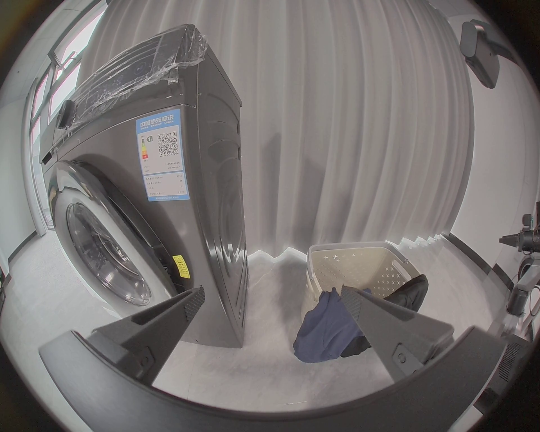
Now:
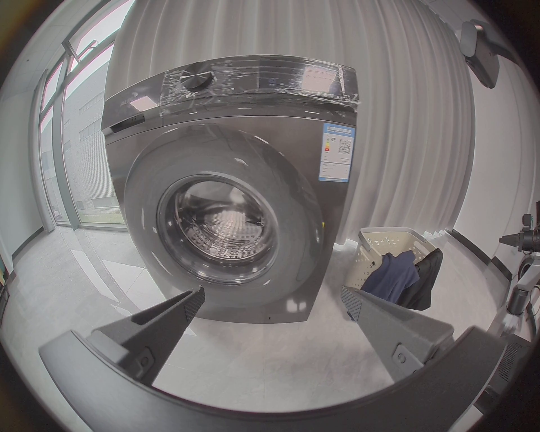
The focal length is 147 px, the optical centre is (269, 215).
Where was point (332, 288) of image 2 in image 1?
[284, 311]
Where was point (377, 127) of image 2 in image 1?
[348, 115]
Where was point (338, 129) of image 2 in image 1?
[153, 121]
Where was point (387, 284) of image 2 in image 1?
[323, 333]
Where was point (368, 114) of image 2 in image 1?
[332, 98]
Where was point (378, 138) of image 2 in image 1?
[350, 129]
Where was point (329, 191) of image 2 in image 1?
[169, 216]
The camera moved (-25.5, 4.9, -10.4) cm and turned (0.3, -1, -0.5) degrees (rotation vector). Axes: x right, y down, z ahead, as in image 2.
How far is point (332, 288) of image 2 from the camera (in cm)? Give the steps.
Match in image 1: (284, 311)
Lens distortion: too large to triangulate
Depth ≈ 69.9 cm
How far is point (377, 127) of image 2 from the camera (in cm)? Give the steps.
Match in image 1: (348, 115)
Lens distortion: too large to triangulate
Depth ≈ 69.3 cm
